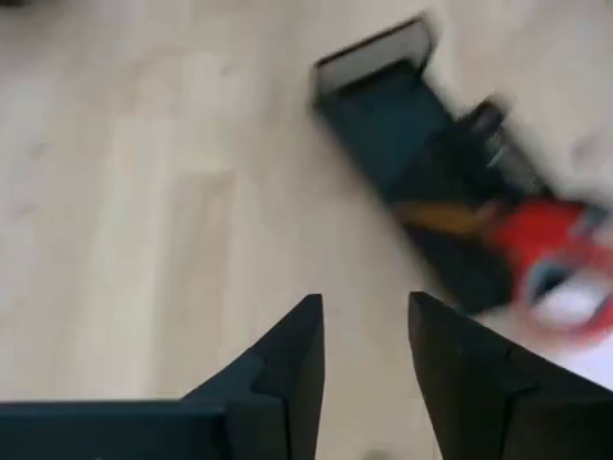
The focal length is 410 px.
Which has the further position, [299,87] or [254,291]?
[299,87]

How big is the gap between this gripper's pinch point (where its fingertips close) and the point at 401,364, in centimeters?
18.5

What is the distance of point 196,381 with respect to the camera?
0.26 metres

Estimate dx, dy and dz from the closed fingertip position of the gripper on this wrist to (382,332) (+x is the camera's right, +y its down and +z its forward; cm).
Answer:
(3.7, 5.0, 17.1)

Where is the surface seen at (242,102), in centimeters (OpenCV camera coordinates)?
(-5.1, -10.1, 33.2)

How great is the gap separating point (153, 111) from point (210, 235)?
0.11 meters

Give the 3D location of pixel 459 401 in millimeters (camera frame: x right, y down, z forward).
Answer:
(27, 31, 73)

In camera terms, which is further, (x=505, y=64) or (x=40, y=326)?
(x=505, y=64)

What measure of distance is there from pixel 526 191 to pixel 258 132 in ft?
0.66

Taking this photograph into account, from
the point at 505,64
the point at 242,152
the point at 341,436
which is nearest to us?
the point at 341,436

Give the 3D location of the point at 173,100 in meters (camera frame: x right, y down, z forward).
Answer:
(-0.105, -0.102, 0.329)

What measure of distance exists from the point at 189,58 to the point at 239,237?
0.16m

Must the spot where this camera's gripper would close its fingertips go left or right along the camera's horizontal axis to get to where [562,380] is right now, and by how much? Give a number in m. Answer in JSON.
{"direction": "right", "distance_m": 0.023}

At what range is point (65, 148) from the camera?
31.1 centimetres

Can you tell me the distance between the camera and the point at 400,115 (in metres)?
0.33

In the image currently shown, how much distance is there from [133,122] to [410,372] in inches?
10.75

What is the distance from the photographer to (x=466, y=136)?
27.2 centimetres

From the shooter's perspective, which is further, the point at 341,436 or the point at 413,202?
the point at 413,202

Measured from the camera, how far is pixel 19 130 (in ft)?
1.03

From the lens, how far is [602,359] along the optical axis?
0.28m

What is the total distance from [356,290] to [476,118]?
5.62 inches

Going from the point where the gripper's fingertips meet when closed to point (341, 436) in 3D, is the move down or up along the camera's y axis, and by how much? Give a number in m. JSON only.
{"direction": "down", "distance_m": 0.110}

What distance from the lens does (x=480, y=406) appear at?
0.211 ft

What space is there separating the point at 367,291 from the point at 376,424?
0.09m

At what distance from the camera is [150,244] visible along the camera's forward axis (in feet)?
0.95

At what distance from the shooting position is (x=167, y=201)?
30.2 centimetres

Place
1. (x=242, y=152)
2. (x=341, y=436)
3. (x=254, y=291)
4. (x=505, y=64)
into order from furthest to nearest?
1. (x=505, y=64)
2. (x=242, y=152)
3. (x=254, y=291)
4. (x=341, y=436)
